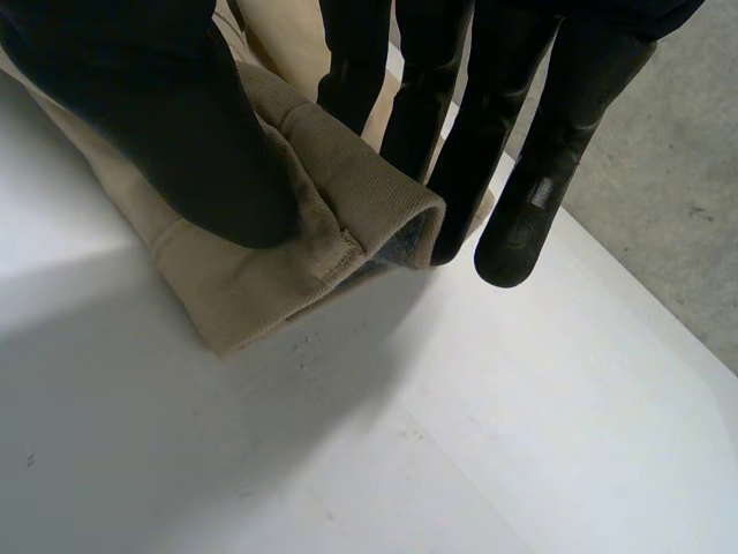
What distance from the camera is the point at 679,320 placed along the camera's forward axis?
1.969 ft

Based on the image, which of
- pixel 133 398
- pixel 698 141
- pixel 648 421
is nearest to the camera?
pixel 133 398

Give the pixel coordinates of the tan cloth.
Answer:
[266, 290]

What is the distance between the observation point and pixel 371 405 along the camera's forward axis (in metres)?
0.25

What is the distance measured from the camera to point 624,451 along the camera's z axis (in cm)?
35.4

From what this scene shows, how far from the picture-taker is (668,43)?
530 mm

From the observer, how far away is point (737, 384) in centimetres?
57.2

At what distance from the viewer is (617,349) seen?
459mm

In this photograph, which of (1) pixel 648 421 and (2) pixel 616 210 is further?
(2) pixel 616 210

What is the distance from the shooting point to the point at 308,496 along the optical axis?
0.674ft

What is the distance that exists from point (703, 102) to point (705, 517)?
1.470 feet

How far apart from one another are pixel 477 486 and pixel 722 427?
382 millimetres

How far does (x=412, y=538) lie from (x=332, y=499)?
0.05m

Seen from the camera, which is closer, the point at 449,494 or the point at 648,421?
the point at 449,494

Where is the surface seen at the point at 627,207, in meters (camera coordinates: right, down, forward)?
(0.347, -0.087, 0.595)

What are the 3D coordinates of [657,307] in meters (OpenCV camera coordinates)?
(0.377, 0.044, 0.580)

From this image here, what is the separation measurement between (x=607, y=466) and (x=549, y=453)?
0.06 metres

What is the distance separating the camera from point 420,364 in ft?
0.94
